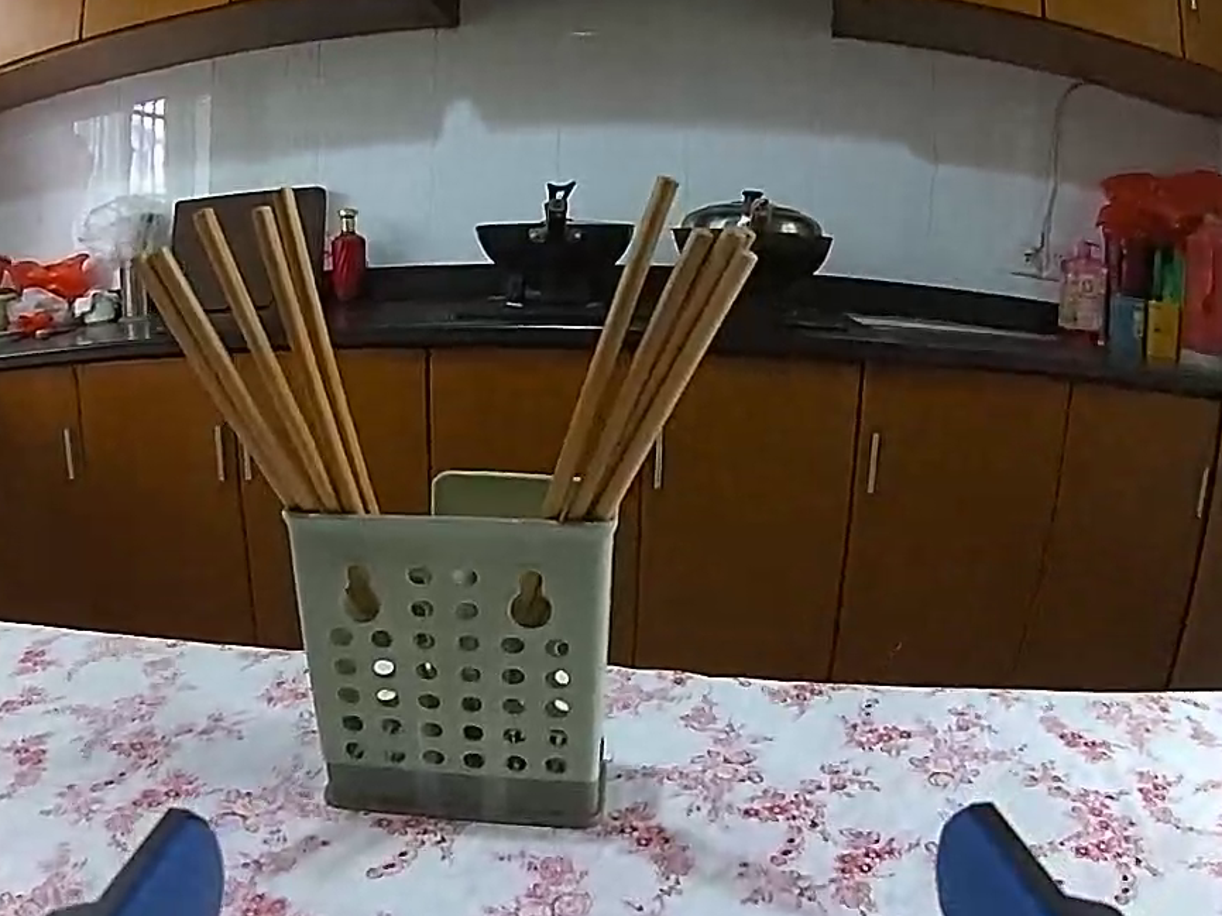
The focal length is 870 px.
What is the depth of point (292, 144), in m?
1.861
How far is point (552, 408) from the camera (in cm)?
147.6
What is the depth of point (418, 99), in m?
1.811
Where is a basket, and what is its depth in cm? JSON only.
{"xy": [456, 634], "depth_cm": 34.6}
